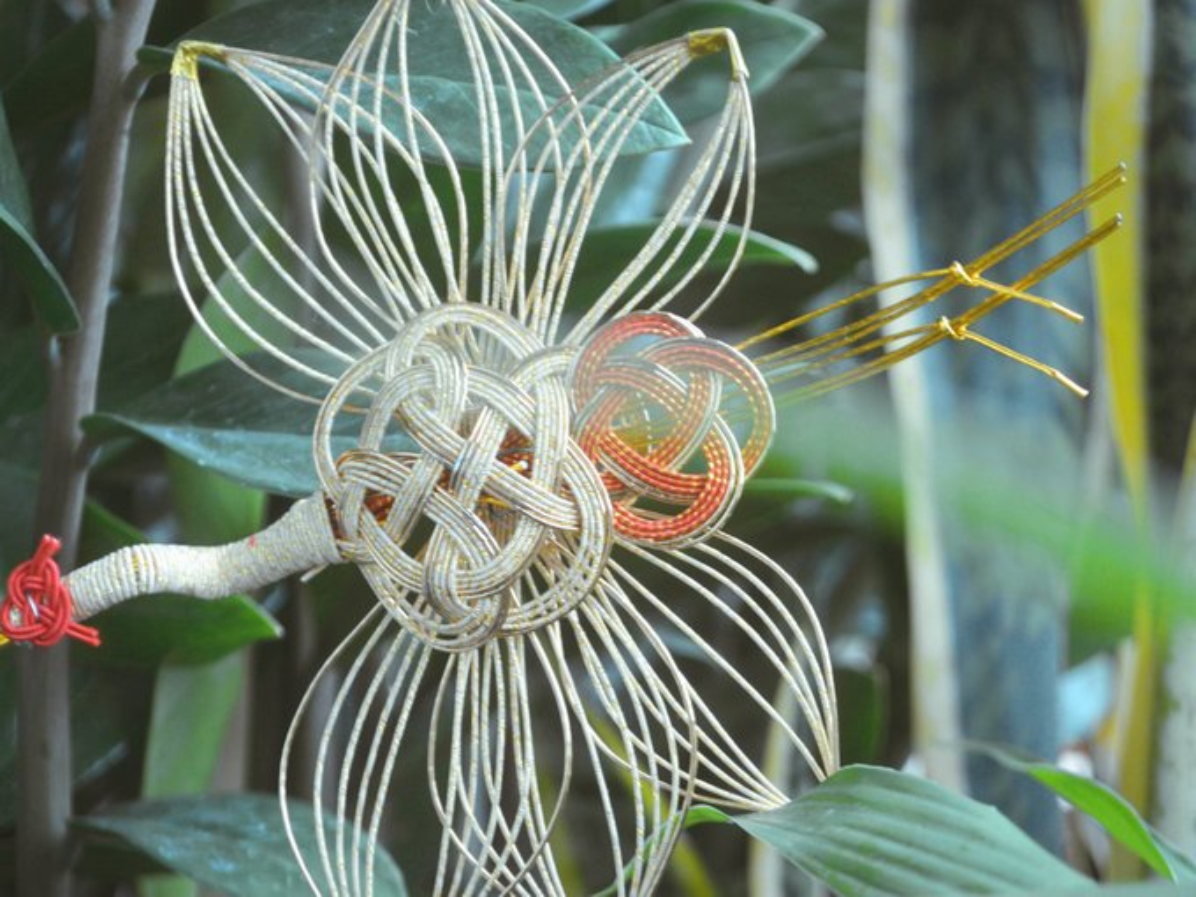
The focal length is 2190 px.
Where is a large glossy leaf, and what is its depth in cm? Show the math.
Pixel: (426, 60)
Edges: (146, 55), (674, 118)
Span in the image = √((674 − 146)² + (118 − 55)²) = 532 px
Real span ≈ 11.3 cm
Depth = focal length × real span / span in the image = 2190 × 11.3 / 532 = 46.5 cm
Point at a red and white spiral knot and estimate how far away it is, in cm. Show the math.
Pixel: (669, 424)
Edges: (641, 312), (697, 540)
Span in the image = √((697 − 641)² + (540 − 312)²) = 235 px
Real span ≈ 4.3 cm
Depth = focal length × real span / span in the image = 2190 × 4.3 / 235 = 40.1 cm
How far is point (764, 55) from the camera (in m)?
0.54
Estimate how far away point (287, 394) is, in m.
0.48
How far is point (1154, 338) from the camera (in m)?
0.57
